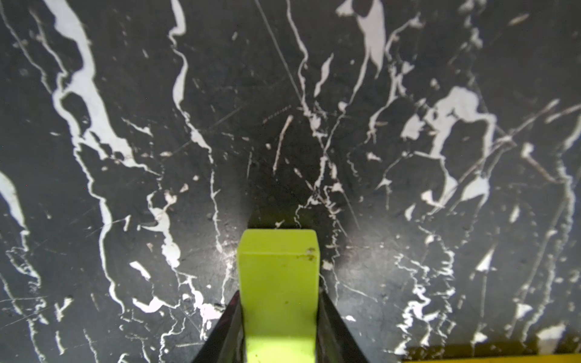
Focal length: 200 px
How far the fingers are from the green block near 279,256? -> 3.9 cm
